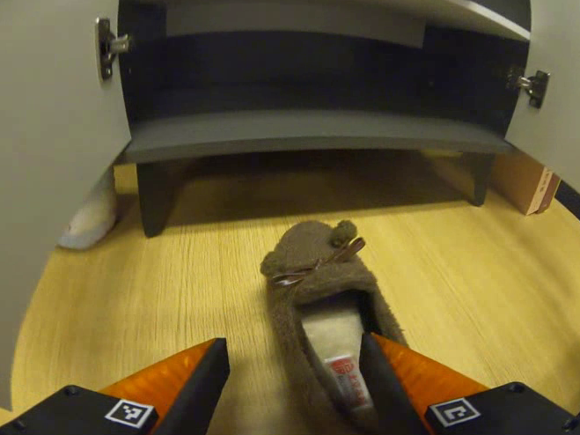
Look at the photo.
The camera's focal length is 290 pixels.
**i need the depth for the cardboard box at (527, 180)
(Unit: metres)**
0.355 m

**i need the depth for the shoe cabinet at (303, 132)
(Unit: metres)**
0.264 m

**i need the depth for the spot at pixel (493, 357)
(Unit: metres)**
0.195 m

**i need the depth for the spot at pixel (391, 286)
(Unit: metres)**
0.274 m

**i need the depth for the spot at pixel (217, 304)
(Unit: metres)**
0.254 m

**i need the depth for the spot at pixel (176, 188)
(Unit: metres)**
0.397 m

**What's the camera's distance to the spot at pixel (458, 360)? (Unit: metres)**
0.200 m

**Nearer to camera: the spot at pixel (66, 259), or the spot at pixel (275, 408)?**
The spot at pixel (275, 408)

